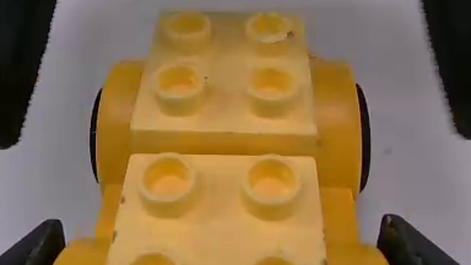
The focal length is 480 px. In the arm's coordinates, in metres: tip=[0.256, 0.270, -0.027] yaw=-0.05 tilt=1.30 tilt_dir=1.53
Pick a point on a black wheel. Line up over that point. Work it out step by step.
Black wheel: pixel (366, 135)
Spot straight below the gripper: (223, 245)
Error right in the picture ≈ 0.032 m
Error up in the picture ≈ 0.022 m
Picture right, in the arm's axes = (cos(yaw), sin(yaw)) = (cos(-0.05), sin(-0.05)) = (0.999, -0.050)
Picture up, in the arm's axes = (-sin(yaw), cos(yaw)) = (0.050, 0.999)
Move = error right × picture right + error up × picture up = 0.032 × (0.999, -0.050) + 0.022 × (0.050, 0.999) = (0.033, 0.020) m
Goal = tip + move = (0.256, 0.270) + (0.033, 0.020) = (0.289, 0.290) m
Length of the move = √(0.033² + 0.020²) = 0.039 m
Lined up before moving (within 0.02 m)? 0.039 ≥ 0.02, so no
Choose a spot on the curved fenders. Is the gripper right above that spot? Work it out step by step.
Curved fenders: pixel (119, 123)
Spot straight below the gripper: (223, 245)
Error right in the picture ≈ -0.021 m
Error up in the picture ≈ 0.019 m
Picture right, in the arm's axes = (cos(yaw), sin(yaw)) = (cos(-0.05), sin(-0.05)) = (0.999, -0.050)
Picture up, in the arm's axes = (-sin(yaw), cos(yaw)) = (0.050, 0.999)
Move = error right × picture right + error up × picture up = -0.021 × (0.999, -0.050) + 0.019 × (0.050, 0.999) = (-0.020, 0.020) m
Goal = tip + move = (0.256, 0.270) + (-0.020, 0.020) = (0.236, 0.290) m
Length of the move = √((-0.020)² + 0.020²) = 0.028 m
Lined up (within 0.02 m)? 0.028 ≥ 0.02, so no
